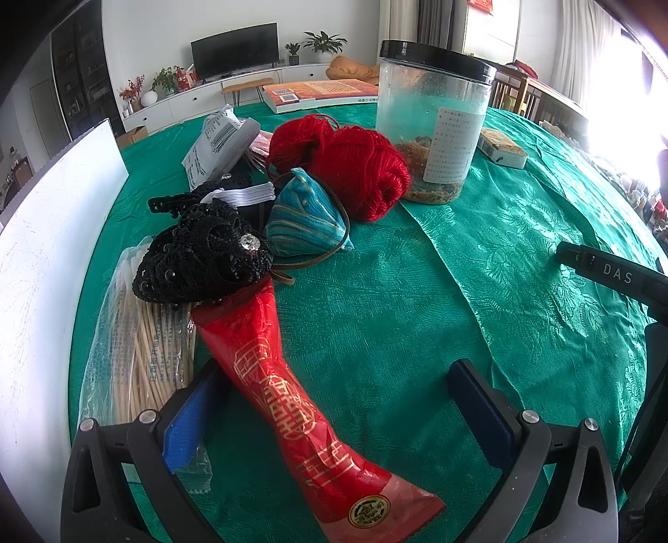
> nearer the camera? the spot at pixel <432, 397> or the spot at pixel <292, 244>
the spot at pixel <432, 397>
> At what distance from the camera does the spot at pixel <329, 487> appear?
5.9 cm
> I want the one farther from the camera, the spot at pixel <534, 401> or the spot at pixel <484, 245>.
the spot at pixel <484, 245>
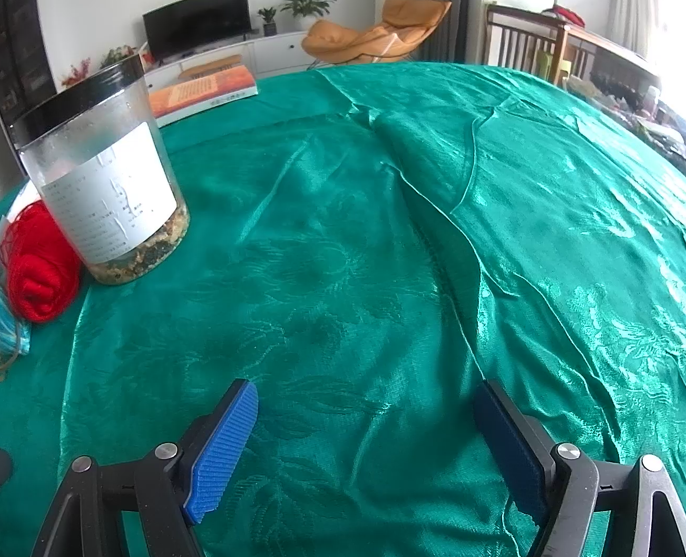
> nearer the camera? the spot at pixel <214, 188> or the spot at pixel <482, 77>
the spot at pixel <214, 188>
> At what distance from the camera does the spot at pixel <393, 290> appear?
14.3 cm
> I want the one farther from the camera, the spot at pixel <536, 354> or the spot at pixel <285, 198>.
the spot at pixel <285, 198>
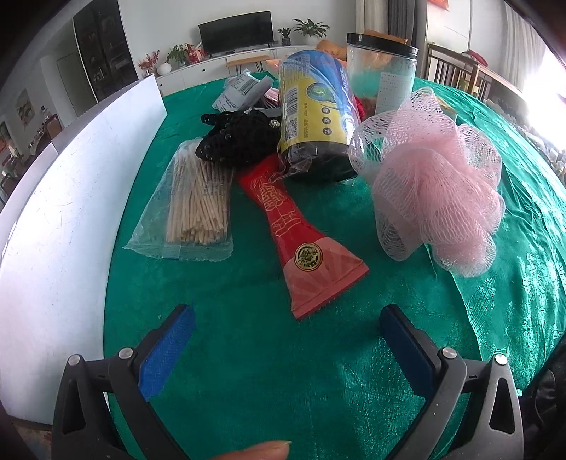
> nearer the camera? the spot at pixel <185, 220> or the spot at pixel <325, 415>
the spot at pixel <325, 415>
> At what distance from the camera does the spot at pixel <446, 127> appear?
7.9 cm
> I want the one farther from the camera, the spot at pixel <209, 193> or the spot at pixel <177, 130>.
the spot at pixel <177, 130>
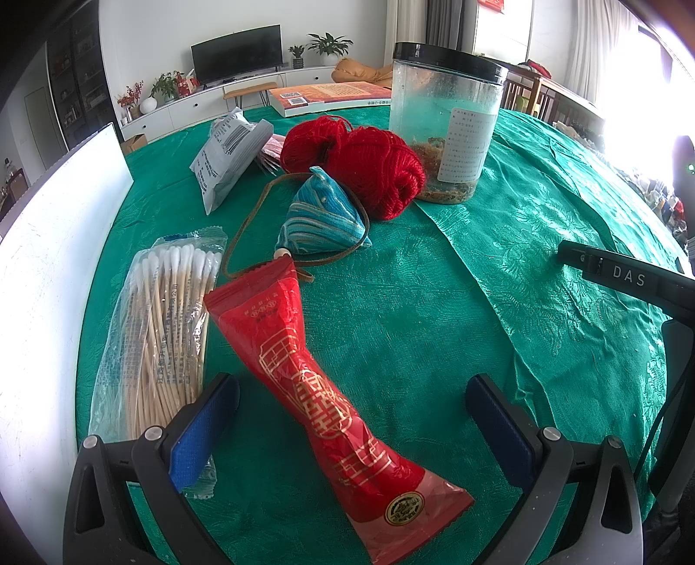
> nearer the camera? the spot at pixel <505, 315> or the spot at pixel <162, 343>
the spot at pixel <162, 343>
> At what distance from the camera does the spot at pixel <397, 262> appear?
14.9 cm
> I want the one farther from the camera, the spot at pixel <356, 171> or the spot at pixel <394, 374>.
the spot at pixel <356, 171>
